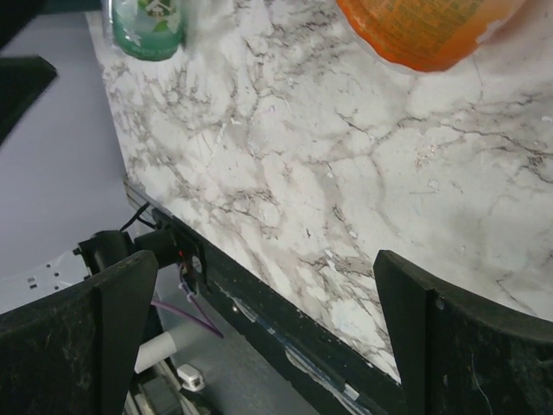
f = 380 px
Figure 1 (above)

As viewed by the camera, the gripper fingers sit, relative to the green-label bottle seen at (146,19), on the right.
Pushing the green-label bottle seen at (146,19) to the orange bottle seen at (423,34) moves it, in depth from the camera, closer
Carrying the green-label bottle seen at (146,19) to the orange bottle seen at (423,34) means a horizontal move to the right in the frame.
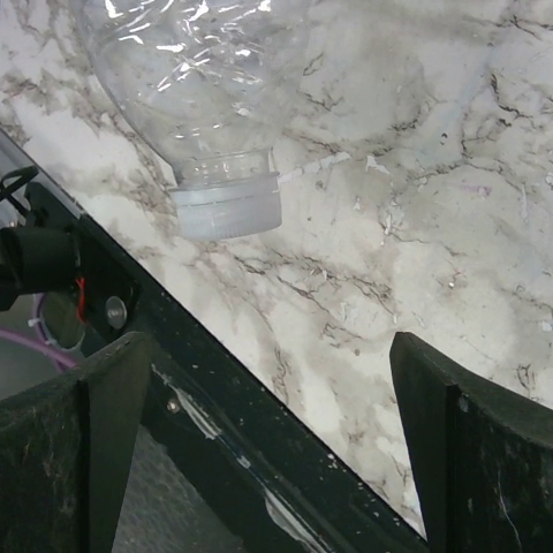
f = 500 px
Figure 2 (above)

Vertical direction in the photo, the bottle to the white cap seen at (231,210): down.
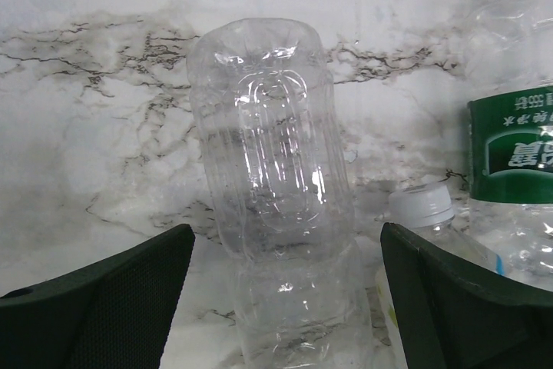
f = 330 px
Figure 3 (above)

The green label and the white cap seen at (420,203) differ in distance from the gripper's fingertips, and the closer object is the white cap.
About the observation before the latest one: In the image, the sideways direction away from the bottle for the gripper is right.
